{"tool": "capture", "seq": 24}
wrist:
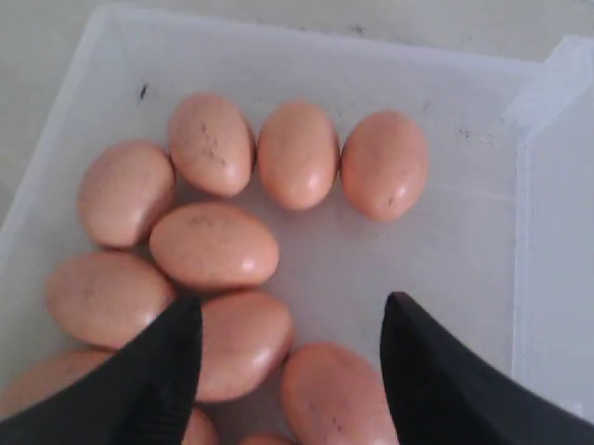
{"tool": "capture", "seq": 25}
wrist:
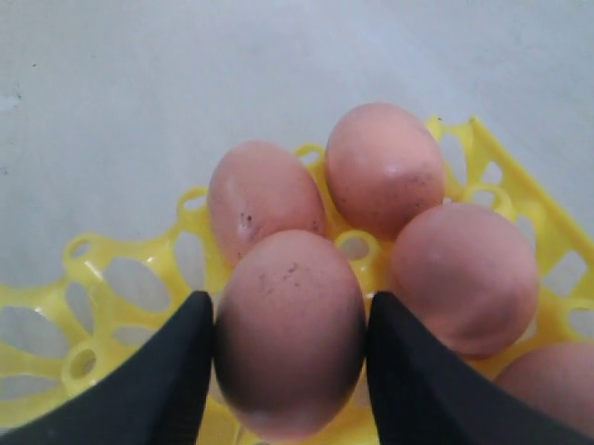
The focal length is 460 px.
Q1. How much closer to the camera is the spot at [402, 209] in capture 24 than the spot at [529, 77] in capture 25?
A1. 4.0 centimeters

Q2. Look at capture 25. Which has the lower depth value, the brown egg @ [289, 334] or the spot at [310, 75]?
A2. the brown egg @ [289, 334]

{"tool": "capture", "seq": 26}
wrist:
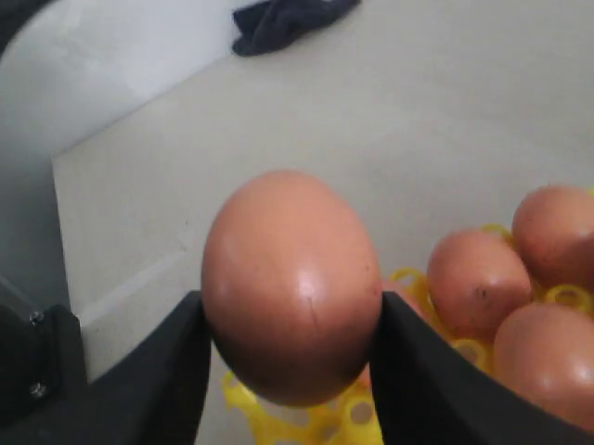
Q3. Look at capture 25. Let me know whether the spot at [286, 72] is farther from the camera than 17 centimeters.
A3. yep

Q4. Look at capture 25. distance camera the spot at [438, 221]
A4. approx. 12.8 centimeters

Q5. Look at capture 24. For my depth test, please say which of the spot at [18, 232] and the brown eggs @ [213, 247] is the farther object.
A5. the spot at [18, 232]

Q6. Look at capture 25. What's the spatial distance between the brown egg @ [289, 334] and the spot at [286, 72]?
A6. approx. 23.6 centimeters

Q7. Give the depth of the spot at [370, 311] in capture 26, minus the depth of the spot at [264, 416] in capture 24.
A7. -10.8 centimeters

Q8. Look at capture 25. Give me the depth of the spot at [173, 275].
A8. approx. 19.6 centimeters

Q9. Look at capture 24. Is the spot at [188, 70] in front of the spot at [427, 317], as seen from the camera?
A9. nope

